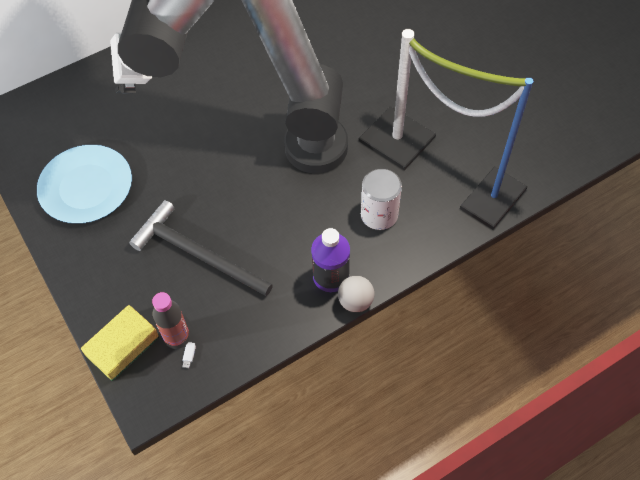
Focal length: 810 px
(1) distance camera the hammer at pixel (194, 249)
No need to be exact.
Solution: Approximately 1.5 metres.
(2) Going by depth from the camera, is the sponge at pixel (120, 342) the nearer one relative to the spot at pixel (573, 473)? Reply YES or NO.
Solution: YES.
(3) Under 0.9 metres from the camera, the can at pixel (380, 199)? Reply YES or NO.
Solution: NO.
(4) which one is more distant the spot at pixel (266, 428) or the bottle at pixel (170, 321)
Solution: The spot at pixel (266, 428).
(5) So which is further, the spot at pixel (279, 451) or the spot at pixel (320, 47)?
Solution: The spot at pixel (279, 451).
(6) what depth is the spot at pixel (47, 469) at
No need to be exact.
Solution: Approximately 2.2 metres.
